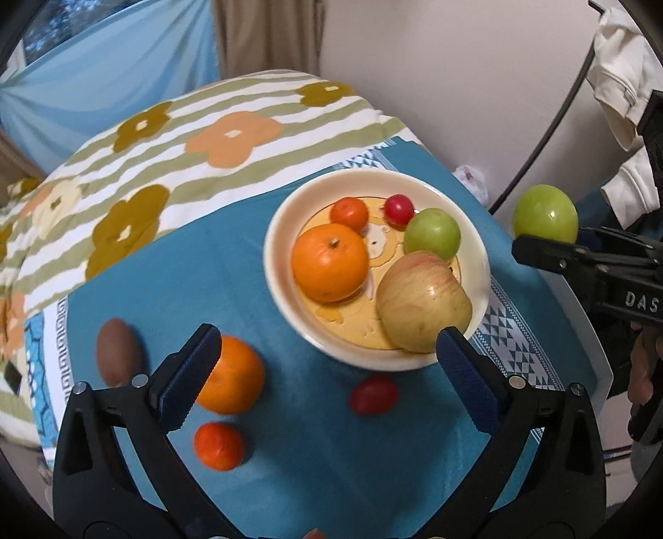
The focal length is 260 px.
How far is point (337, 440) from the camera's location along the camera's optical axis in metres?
0.15

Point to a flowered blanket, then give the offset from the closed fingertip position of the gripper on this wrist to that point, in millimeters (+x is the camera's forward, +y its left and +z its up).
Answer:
(187, 133), offset (514, 447, 412)

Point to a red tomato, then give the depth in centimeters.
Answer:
[373,394], 15.3 centimeters

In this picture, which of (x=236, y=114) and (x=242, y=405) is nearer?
(x=242, y=405)

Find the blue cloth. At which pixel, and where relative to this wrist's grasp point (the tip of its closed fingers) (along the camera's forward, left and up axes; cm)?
(187,270), offset (9.0, 13.8, 1.9)

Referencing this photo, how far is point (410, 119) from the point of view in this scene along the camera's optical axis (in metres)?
0.84

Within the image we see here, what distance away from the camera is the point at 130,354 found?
0.15 meters

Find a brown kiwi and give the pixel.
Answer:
[118, 350]

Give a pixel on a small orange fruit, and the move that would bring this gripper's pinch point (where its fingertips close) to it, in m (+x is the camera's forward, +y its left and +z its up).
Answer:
(218, 446), offset (-0.011, 0.072, -0.091)

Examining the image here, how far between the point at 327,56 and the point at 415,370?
136.0 cm

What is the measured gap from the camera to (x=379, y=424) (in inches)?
6.28

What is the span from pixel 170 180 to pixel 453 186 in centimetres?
61.8

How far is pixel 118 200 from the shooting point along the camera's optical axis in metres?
0.50

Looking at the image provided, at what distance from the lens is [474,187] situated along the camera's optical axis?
70.3 cm

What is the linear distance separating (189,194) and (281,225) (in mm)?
429

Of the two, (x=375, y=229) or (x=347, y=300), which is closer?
(x=347, y=300)

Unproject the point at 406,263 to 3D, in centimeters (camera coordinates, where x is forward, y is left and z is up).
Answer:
(16.2, -5.0, -0.6)

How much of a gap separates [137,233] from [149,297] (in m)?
0.37

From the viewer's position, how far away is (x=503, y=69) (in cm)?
43.9

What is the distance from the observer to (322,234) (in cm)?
18.2

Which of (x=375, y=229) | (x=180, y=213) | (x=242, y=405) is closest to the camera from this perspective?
(x=242, y=405)

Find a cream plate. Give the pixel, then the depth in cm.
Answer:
(282, 286), 18.5 cm

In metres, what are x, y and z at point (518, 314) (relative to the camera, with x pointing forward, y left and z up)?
(0.211, -0.198, -0.064)
